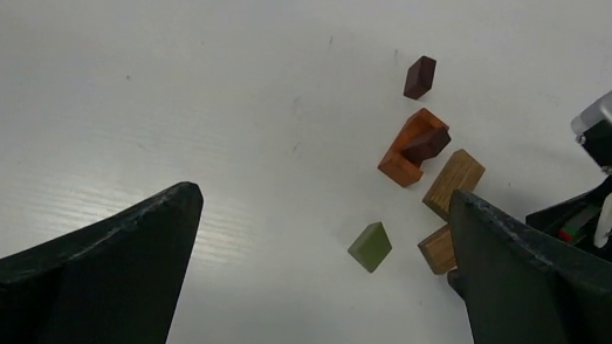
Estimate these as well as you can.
Suppose a camera move to centre the dark brown cube at [419, 80] is too small. Which side of centre will the dark brown cube at [419, 80] still be on, left or right? Return JSON. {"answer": "right"}
To move the dark brown cube at [419, 80] farther from the frame's centre, would a right or left pan of the camera help? Return JSON. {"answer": "left"}
